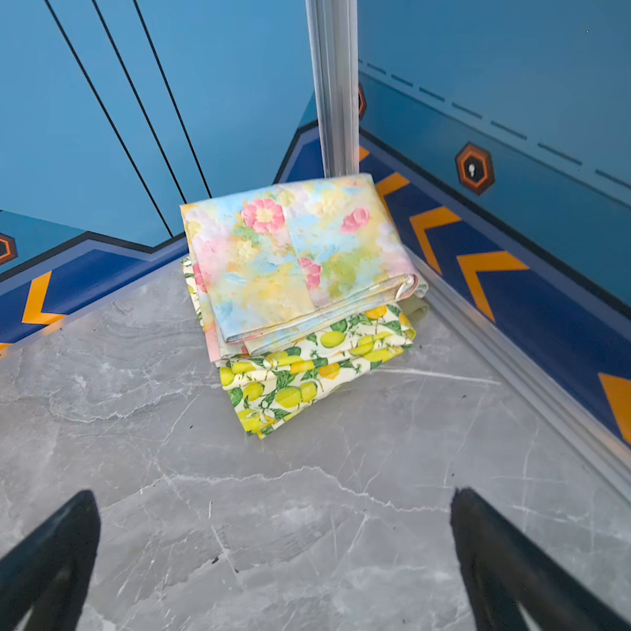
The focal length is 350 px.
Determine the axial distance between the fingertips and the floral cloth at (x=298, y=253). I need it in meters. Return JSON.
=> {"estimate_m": 0.300}
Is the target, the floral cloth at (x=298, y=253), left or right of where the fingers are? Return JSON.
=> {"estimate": "right"}
